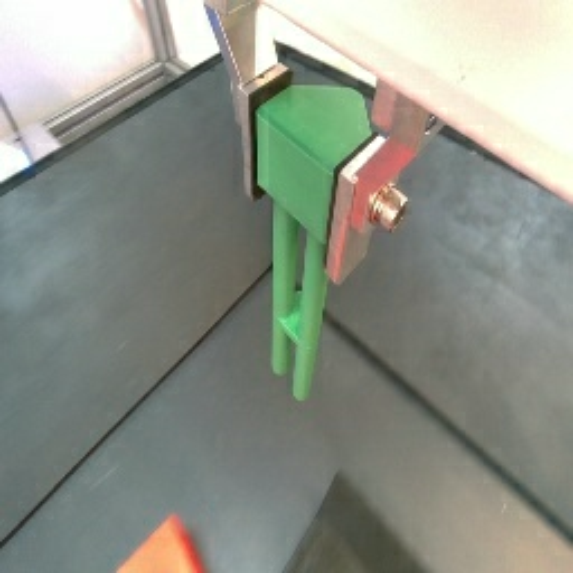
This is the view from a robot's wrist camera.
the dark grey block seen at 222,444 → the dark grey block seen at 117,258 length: 19.2 cm
